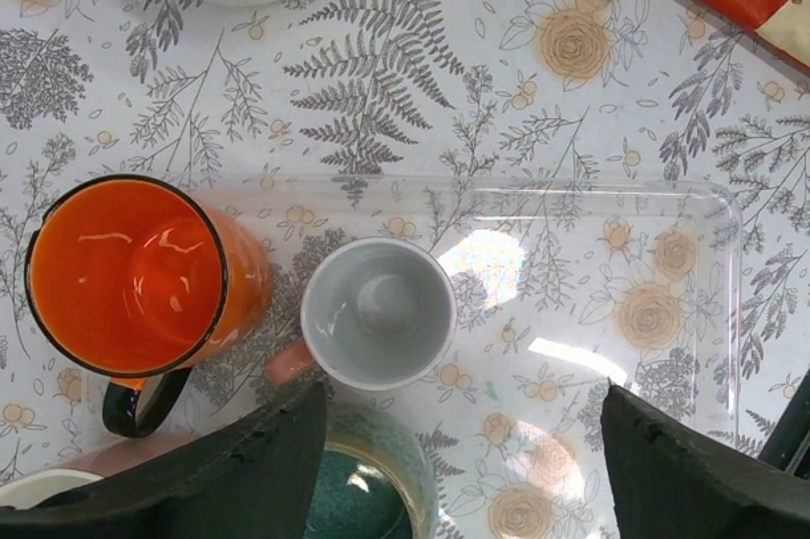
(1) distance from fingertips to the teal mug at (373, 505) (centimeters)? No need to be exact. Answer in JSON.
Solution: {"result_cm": 21}
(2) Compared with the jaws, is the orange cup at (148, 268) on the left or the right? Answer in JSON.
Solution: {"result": "left"}
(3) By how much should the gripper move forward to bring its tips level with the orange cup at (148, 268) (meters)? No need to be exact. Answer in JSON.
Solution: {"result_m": 0.15}
